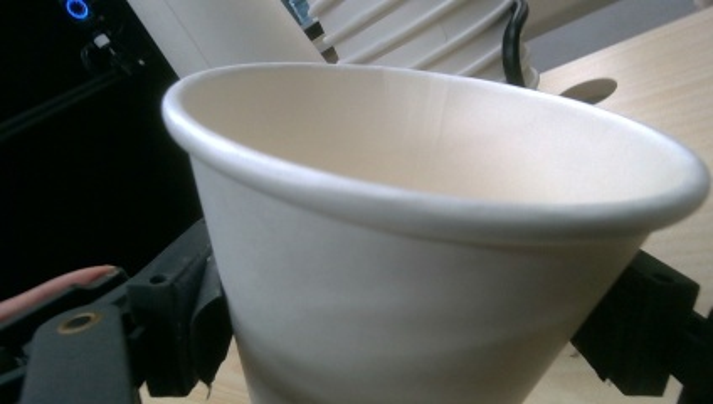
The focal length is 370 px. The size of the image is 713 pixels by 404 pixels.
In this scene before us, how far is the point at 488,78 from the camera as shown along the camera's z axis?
0.515ft

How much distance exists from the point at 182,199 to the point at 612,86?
4.638 ft

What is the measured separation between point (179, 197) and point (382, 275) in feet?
4.970

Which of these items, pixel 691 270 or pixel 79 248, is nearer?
pixel 691 270

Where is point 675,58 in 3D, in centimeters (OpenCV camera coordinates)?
(25.5, -11.5, 29.0)

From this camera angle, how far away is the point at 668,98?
258mm

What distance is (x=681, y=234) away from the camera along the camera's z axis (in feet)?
0.586

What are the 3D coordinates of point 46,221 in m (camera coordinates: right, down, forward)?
(-0.946, 0.060, 1.107)

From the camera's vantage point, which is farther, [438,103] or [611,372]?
[438,103]

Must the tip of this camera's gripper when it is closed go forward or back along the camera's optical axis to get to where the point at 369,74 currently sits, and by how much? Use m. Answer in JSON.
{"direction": "back", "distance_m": 0.022}

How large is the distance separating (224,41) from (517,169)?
0.160 m

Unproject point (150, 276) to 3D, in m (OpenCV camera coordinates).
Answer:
(-0.036, 0.013, 0.063)

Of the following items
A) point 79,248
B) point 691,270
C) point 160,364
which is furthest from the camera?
point 79,248

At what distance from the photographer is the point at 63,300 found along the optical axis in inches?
6.03

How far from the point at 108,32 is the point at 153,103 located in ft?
0.852

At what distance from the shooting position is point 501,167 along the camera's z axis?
0.286 ft

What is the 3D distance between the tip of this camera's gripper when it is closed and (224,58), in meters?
0.132

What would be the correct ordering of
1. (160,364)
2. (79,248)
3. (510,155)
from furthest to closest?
(79,248) > (510,155) > (160,364)

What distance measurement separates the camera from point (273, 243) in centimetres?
4.5

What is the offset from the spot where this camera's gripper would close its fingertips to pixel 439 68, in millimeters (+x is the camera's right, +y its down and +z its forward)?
(27, -63, 42)

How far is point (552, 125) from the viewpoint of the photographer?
3.11 inches

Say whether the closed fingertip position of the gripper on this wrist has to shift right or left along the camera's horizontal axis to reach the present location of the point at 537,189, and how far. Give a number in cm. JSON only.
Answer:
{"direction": "right", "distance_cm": 3.1}

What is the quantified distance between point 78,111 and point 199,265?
144.2cm

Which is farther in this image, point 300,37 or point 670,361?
point 300,37

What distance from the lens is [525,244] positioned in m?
0.038

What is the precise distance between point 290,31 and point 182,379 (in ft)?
0.597

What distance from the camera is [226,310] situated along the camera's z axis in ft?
0.228
